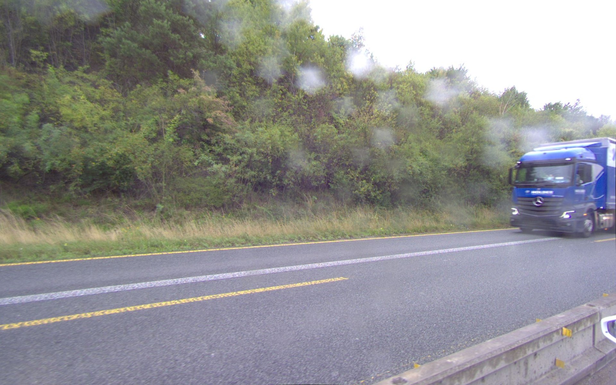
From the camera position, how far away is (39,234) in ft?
25.2

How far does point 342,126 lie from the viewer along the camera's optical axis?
1633cm

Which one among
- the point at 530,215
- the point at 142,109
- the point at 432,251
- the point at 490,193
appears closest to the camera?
the point at 432,251

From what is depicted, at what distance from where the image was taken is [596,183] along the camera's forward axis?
13.5 meters

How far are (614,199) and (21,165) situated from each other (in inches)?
895

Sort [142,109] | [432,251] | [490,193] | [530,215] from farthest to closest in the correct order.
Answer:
[490,193], [530,215], [142,109], [432,251]

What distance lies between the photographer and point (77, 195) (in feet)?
33.6

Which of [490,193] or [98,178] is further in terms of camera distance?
[490,193]

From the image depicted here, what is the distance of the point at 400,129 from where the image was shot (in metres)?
18.9

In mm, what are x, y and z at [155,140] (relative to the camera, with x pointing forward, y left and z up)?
(11510, 5652, 1894)

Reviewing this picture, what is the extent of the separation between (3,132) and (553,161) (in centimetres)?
2029

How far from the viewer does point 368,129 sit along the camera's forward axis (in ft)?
53.9

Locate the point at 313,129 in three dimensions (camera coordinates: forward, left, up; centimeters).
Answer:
(1597, -19, 320)

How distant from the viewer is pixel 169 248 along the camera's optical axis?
8.00 meters

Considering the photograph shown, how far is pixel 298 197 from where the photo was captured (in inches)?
577

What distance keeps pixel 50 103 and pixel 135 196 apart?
4.31 metres

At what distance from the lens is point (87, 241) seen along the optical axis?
7630 mm

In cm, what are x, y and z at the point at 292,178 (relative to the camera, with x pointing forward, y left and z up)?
(1389, 81, 69)

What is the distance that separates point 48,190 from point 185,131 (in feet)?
16.8

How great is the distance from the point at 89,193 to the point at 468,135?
2097 cm

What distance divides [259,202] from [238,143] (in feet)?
10.7

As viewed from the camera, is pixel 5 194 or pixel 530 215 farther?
pixel 530 215

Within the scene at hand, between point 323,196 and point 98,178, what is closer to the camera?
point 98,178
